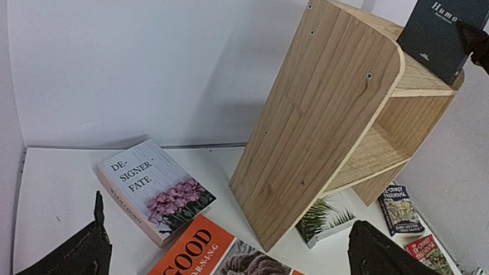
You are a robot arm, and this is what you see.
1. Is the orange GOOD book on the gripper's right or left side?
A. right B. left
B.
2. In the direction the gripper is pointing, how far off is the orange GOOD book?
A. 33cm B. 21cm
B.
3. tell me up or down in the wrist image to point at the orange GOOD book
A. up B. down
B.
